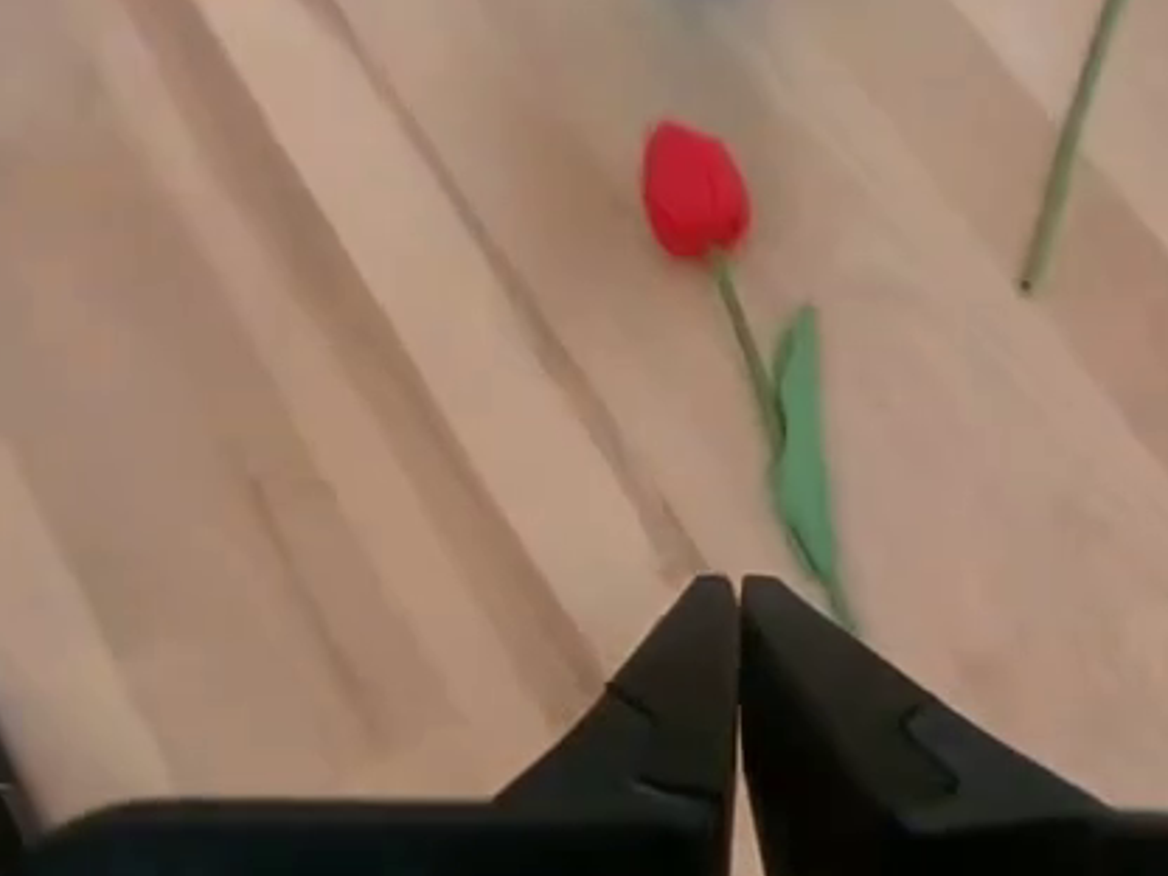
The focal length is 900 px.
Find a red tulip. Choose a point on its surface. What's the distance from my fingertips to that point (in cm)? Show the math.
Where the fingertips would meet: pixel (742, 604), depth ≈ 10.9 cm
Red tulip: pixel (697, 206), depth ≈ 28.9 cm
Ahead = object depth - fingertip depth = 28.9 - 10.9 = 18.0 cm
Right of the fingertips ≈ 0.3 cm
Down from the fingertips ≈ -9.7 cm
Straight-line distance = √(ahead² + right² + down²) = √(18.0² + 0.3² + (-9.7)²) = 20.4 cm
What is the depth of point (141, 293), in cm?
32.9
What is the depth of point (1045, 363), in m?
0.298
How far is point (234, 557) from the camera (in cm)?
30.6
